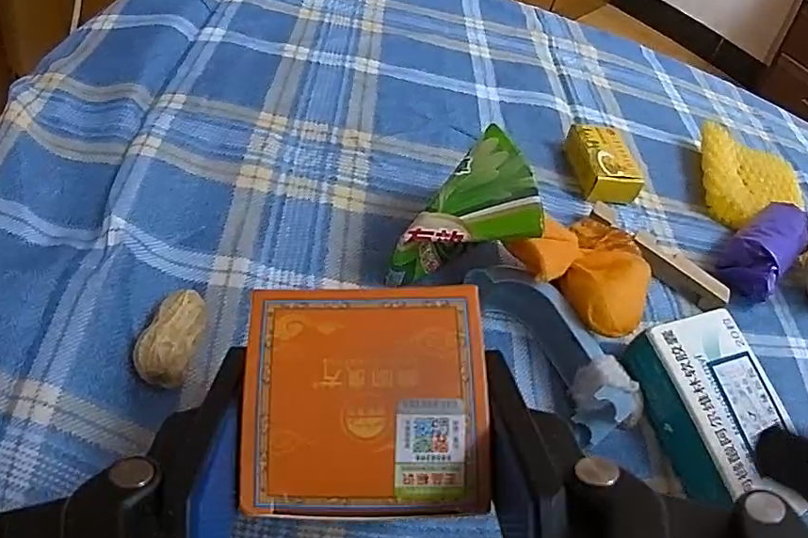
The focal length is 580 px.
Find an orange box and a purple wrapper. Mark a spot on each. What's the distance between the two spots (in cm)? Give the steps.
Orange box: pixel (366, 401), depth ≈ 9.7 cm
Purple wrapper: pixel (753, 257), depth ≈ 22.2 cm
Gap in the image plane ≈ 17.5 cm
Depth gap = 22.2 − 9.7 = 12.5 cm
Total distance = √(gap in the image plane² + depth gap²) = √(17.5² + 12.5²) = 21.5 cm
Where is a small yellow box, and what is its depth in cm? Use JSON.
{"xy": [606, 172], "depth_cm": 24.9}
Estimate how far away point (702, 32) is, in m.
1.910
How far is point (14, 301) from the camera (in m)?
0.153
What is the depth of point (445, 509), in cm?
8.9
